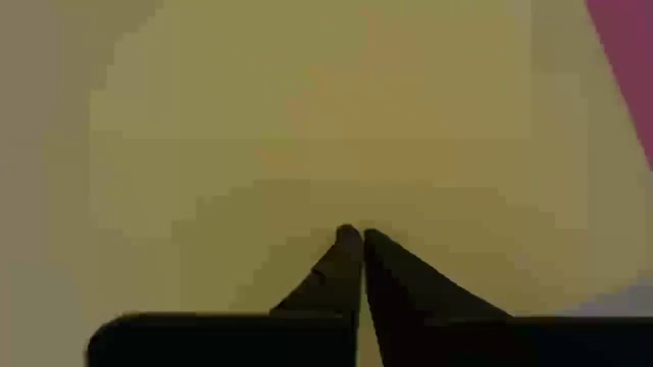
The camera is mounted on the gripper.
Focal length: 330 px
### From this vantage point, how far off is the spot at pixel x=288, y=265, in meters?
0.114 meters

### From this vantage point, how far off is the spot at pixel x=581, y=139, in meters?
0.121 meters

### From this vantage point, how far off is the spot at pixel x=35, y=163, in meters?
0.112 meters

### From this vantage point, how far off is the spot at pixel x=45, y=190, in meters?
0.112 meters

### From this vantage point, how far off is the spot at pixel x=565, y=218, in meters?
0.120 meters

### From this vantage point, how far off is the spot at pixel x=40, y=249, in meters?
0.111 meters

